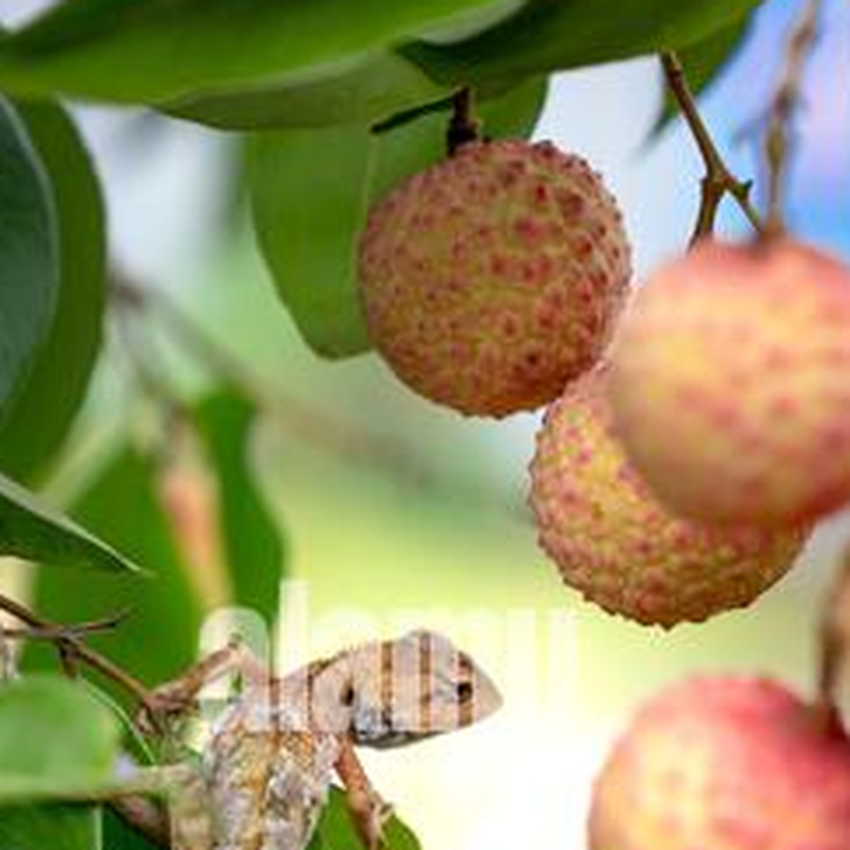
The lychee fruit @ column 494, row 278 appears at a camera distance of 56.1 cm.
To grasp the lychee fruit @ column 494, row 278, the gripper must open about 3.3 cm.
